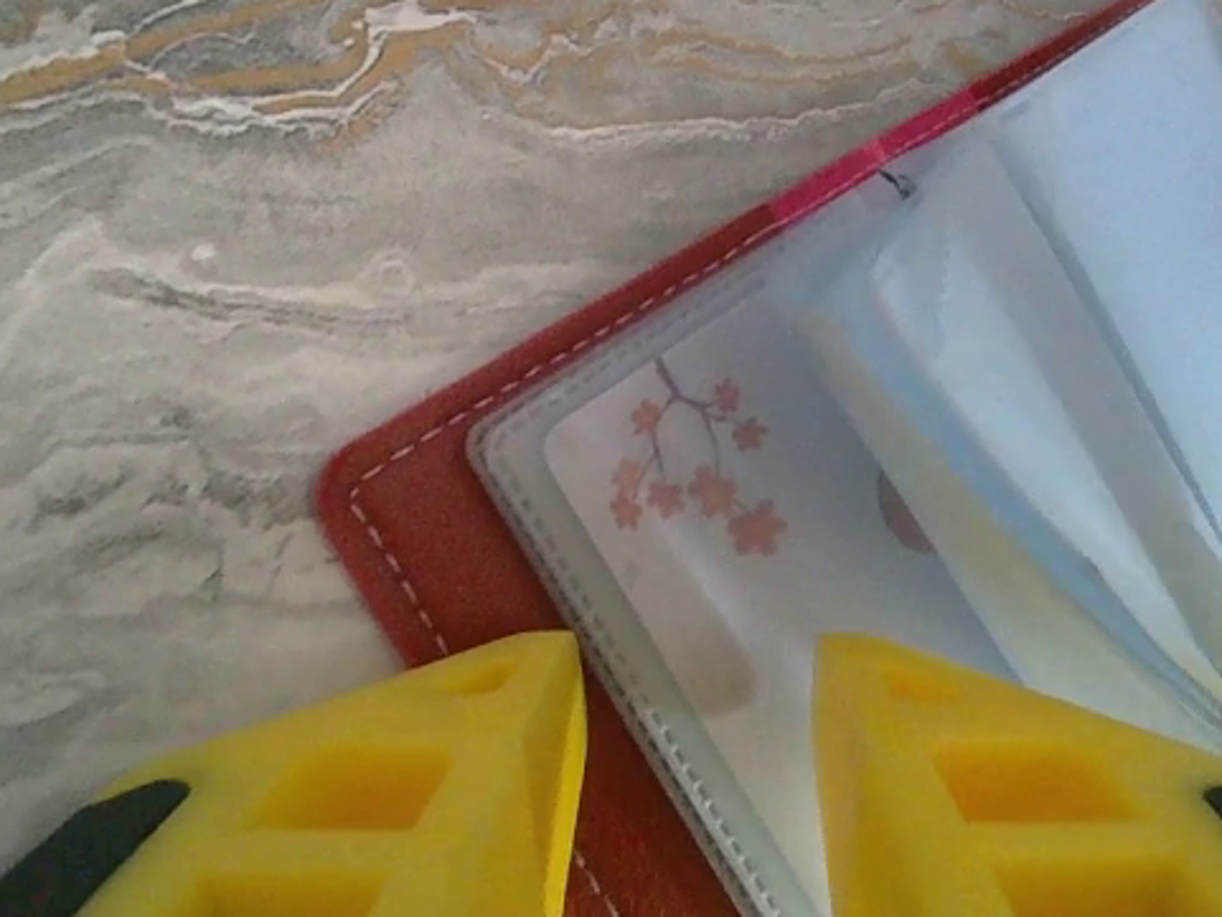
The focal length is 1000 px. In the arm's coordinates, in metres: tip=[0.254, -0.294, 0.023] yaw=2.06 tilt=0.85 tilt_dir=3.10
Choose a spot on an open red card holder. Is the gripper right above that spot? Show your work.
Open red card holder: at (433, 519)
Where the gripper would land: (657, 682)
Gap right in the picture ≈ -0.023 m
Gap up in the picture ≈ 0.014 m
Picture right, in the arm's axes = (cos(yaw), sin(yaw)) = (cos(2.06), sin(2.06)) = (-0.470, 0.883)
Picture up, in the arm's axes = (-sin(yaw), cos(yaw)) = (-0.883, -0.470)
Move = gap right × picture right + gap up × picture up = -0.023 × (-0.470, 0.883) + 0.014 × (-0.883, -0.470) = (-0.002, -0.027) m
Target = tip + move = (0.254, -0.294) + (-0.002, -0.027) = (0.252, -0.321) m
Length of the move = √((-0.002)² + (-0.027)²) = 0.027 m
Lined up (within 0.02 m)? 0.027 ≥ 0.02, so no
